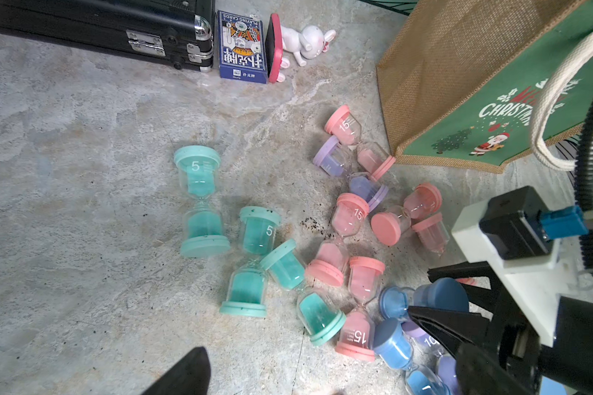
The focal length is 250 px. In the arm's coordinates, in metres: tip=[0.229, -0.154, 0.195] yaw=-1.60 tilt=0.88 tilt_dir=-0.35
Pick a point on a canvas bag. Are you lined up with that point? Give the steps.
Canvas bag: at (461, 72)
Spot straight below the gripper: (268, 327)
Gap right in the image ≈ 0.174 m
Gap up in the image ≈ 0.251 m
Image right, in the arm's axes = (cos(yaw), sin(yaw)) = (cos(-1.60), sin(-1.60)) = (-0.029, -1.000)
Image up, in the arm's axes = (-sin(yaw), cos(yaw)) = (1.000, -0.029)
Move = gap right × image right + gap up × image up = 0.174 × (-0.029, -1.000) + 0.251 × (1.000, -0.029) = (0.246, -0.181) m
Goal = tip + move = (0.229, -0.154) + (0.246, -0.181) = (0.475, -0.335) m
Distance to move = √(0.246² + (-0.181)²) = 0.305 m
Lined up (within 0.02 m)? 0.305 ≥ 0.02, so no
